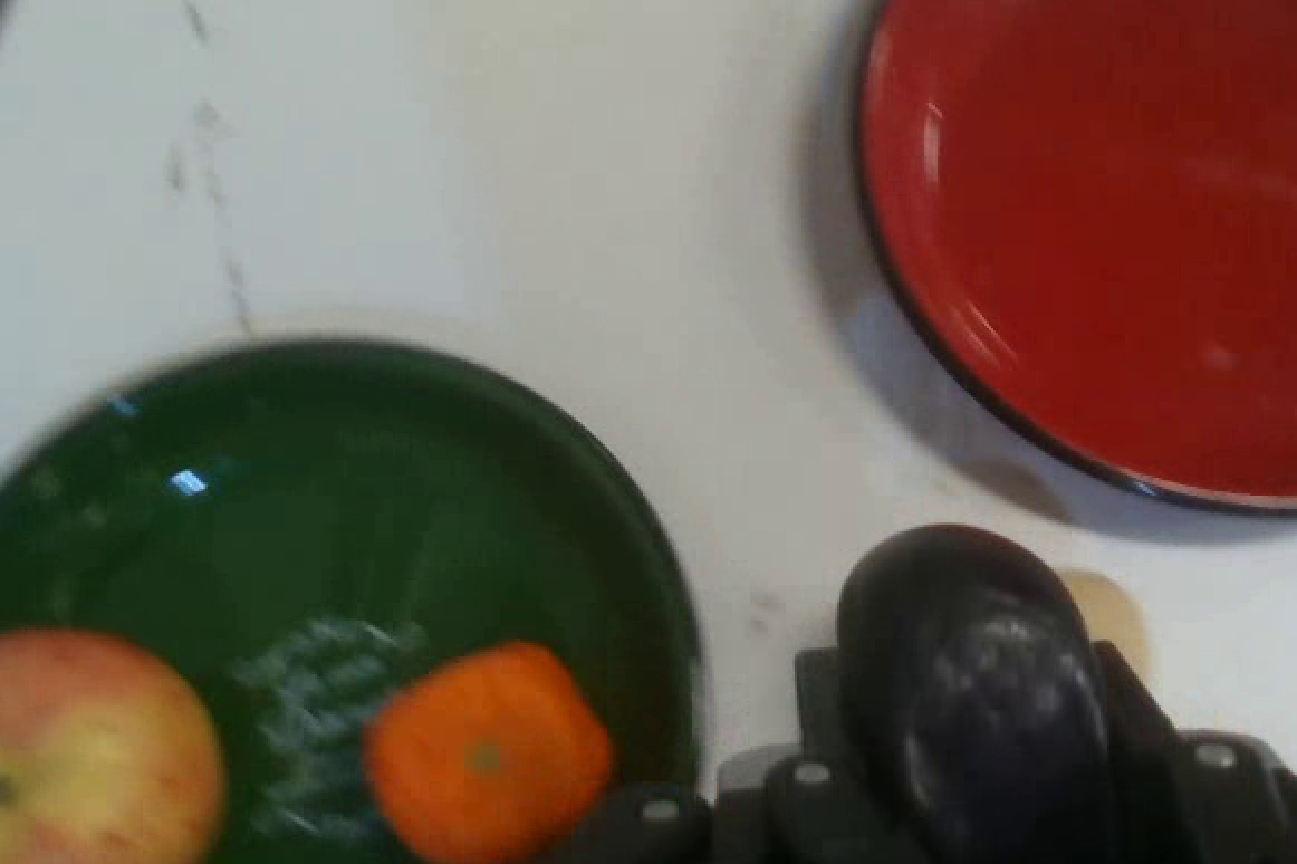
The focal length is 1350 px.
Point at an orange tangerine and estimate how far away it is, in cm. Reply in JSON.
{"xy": [487, 753], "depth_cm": 34.4}
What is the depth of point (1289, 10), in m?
0.441
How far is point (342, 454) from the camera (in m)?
0.402
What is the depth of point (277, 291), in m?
0.422
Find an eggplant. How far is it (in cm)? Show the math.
Pixel: (983, 731)
Edges: (854, 752), (1108, 716)
Size in pixels = √((1108 − 854)² + (752 − 716)²) = 257 px
Actual size ≈ 2.8 cm
Distance from the camera = focal length × actual size ÷ size in pixels = 1350 × 2.8 ÷ 257 = 14.7 cm
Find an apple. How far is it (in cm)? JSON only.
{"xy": [99, 786], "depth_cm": 32.0}
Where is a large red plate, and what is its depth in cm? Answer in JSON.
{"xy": [1161, 208], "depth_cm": 42.9}
